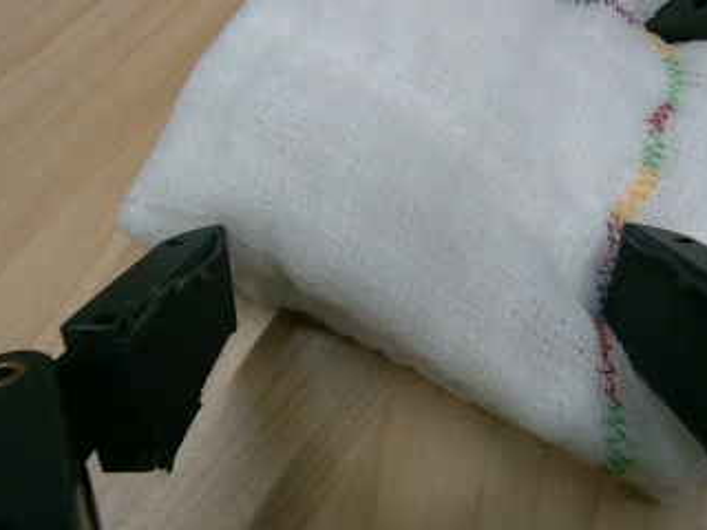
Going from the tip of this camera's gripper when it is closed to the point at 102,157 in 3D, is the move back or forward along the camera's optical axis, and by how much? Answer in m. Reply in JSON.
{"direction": "forward", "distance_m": 0.030}

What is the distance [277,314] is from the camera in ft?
0.367

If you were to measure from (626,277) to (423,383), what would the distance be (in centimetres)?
4.6

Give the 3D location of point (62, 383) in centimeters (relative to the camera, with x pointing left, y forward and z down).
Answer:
(3.7, 6.4, 1.5)

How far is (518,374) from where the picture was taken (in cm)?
7.9

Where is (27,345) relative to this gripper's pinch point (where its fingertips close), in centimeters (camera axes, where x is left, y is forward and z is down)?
(8.7, 0.7, 2.3)

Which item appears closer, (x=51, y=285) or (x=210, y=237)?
(x=210, y=237)

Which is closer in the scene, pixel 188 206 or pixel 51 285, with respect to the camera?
pixel 188 206

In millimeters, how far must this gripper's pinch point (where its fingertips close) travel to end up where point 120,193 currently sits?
79

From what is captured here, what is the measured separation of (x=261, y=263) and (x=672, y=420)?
7.7 cm

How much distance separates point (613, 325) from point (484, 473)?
0.125ft

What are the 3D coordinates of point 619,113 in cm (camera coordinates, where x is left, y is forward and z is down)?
(-5.7, 9.8, -3.2)

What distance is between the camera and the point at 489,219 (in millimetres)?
86

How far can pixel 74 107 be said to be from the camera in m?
0.146

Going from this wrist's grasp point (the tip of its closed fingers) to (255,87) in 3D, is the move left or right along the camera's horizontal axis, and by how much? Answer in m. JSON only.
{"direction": "left", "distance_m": 0.031}

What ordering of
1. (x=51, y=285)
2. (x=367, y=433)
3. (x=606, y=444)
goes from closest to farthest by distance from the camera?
(x=606, y=444) < (x=367, y=433) < (x=51, y=285)

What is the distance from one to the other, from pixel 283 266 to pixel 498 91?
0.055 metres

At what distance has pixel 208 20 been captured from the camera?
6.20 inches

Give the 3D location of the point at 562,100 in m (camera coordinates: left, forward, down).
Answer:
(-0.044, 0.098, -0.035)

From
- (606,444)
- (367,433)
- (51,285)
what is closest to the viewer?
(606,444)

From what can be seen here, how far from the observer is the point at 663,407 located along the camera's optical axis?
0.255ft

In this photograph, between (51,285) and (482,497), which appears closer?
(482,497)

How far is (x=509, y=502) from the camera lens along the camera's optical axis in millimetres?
91

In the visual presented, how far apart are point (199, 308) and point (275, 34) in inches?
2.25

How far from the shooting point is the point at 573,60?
0.102 meters

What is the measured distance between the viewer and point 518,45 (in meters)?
0.101

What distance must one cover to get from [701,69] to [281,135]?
9.2 cm
